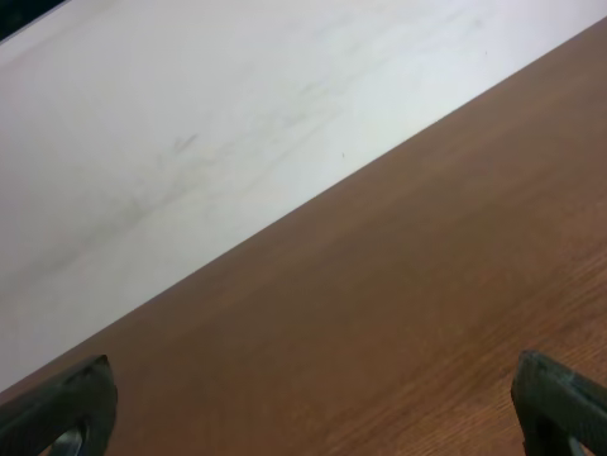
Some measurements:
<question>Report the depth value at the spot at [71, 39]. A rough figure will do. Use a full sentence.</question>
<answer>In camera coordinates, the spot at [71, 39] has a depth of 50 cm.</answer>
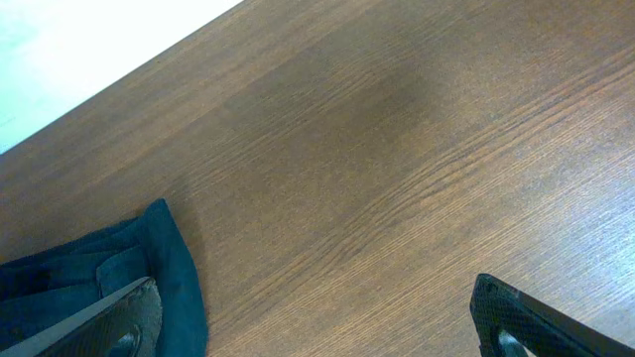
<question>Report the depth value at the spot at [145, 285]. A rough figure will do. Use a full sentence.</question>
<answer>In camera coordinates, the spot at [145, 285] has a depth of 9 cm.</answer>
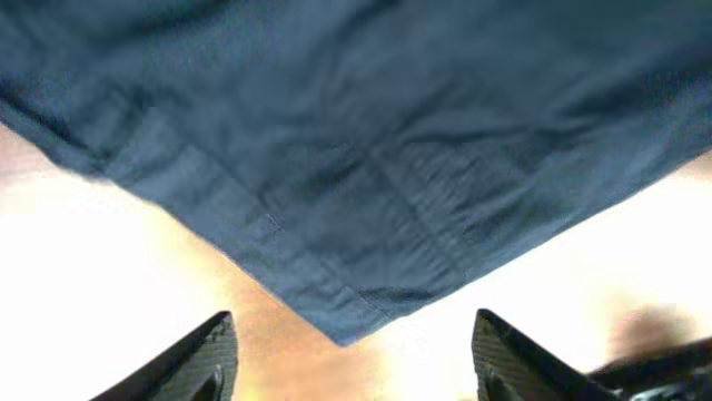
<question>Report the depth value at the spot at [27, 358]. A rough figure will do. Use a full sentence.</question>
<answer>In camera coordinates, the spot at [27, 358] has a depth of 21 cm.</answer>
